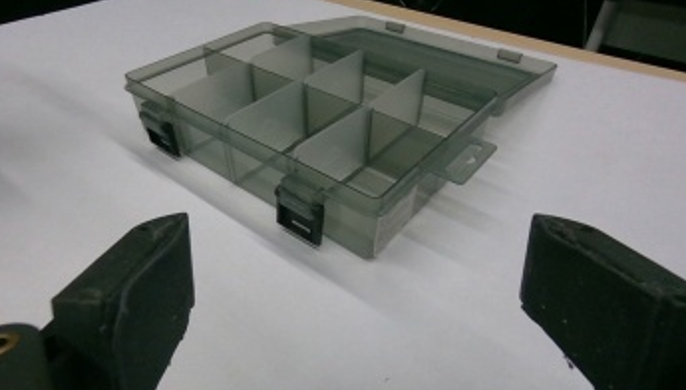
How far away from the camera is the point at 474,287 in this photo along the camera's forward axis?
201 millimetres

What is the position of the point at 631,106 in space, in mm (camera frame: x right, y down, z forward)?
(218, -67, 341)

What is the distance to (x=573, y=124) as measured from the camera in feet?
1.042

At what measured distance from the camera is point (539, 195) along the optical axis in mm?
255

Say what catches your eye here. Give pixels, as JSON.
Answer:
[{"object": "box", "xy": [327, 122]}]

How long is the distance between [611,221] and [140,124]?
303mm

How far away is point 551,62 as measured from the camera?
1.208ft

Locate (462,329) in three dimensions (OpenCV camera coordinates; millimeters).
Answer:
(50, 57, 184)

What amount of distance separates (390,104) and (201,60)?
0.147 meters

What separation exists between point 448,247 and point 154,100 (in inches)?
7.47

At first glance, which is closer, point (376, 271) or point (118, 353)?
point (118, 353)

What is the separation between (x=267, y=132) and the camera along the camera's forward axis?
0.835 feet

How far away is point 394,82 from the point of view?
30.4 cm

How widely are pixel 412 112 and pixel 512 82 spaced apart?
0.113m

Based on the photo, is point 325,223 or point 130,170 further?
point 130,170

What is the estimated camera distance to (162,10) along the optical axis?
48.9cm

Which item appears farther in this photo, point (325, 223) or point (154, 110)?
point (154, 110)

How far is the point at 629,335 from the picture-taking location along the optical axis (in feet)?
0.223
